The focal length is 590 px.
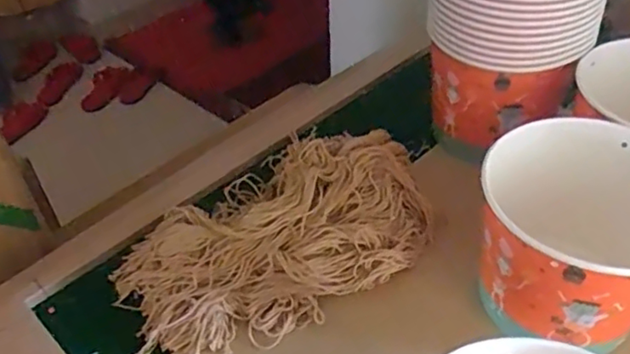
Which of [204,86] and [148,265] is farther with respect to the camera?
[204,86]

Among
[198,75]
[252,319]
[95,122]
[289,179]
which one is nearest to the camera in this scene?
[252,319]

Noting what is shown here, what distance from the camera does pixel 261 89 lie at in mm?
1086

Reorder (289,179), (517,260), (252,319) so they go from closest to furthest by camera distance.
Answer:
(517,260), (252,319), (289,179)

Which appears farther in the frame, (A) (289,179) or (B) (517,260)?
(A) (289,179)

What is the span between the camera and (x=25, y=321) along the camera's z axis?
545 mm

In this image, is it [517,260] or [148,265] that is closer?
[517,260]

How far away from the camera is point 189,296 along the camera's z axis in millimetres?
507

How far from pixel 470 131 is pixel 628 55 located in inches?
6.27

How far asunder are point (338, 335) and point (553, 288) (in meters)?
0.184

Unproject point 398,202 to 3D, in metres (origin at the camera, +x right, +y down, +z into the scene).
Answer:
(0.079, 0.024, 0.561)

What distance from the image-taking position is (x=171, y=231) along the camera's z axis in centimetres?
54.5

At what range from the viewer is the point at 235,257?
0.519 m

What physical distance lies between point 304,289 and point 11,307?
0.273 metres

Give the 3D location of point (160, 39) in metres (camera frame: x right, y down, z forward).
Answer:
(-0.230, -0.203, 0.880)

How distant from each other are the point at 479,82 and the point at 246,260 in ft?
0.919

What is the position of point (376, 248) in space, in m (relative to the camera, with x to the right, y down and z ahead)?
(0.055, 0.065, 0.532)

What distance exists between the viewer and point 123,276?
556 mm

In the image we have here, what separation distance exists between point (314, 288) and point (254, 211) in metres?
0.091

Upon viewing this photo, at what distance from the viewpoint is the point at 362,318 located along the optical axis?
51.8cm

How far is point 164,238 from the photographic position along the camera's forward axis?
536mm

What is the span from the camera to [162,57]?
93.1 centimetres

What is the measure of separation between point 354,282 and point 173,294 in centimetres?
16.1
